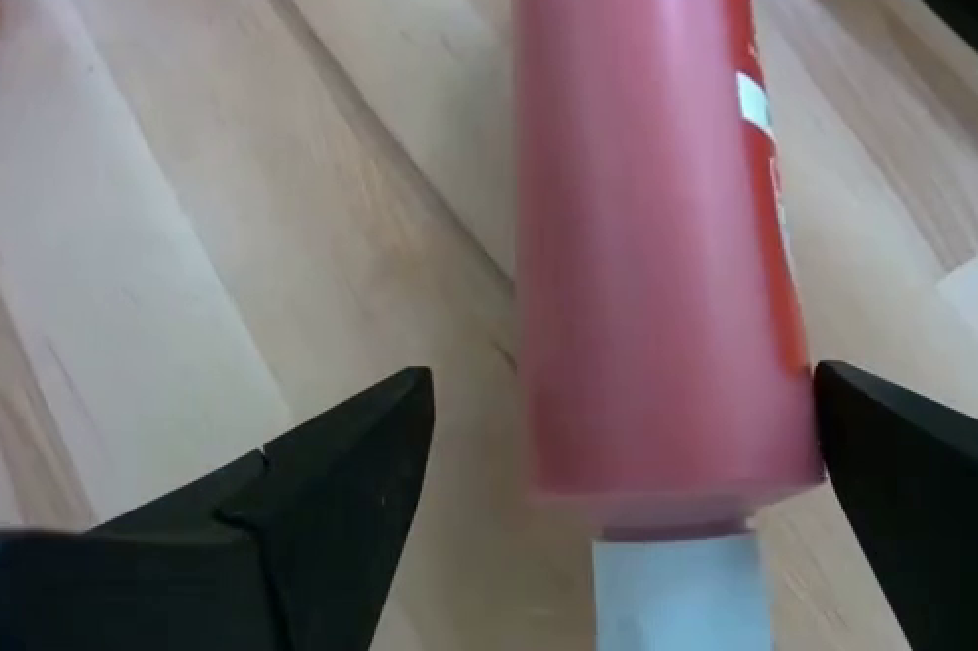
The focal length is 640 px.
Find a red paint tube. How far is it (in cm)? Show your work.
Pixel: (654, 216)
Opposite edges: (523, 306), (791, 280)
Size in the image = √((791 - 523)² + (306 - 280)²) = 269 px
Actual size ≈ 4.4 cm
Depth = focal length × actual size / size in the image = 640 × 4.4 / 269 = 10.5 cm
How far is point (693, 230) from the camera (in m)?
0.10
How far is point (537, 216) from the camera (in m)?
0.11
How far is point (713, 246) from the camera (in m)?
0.10
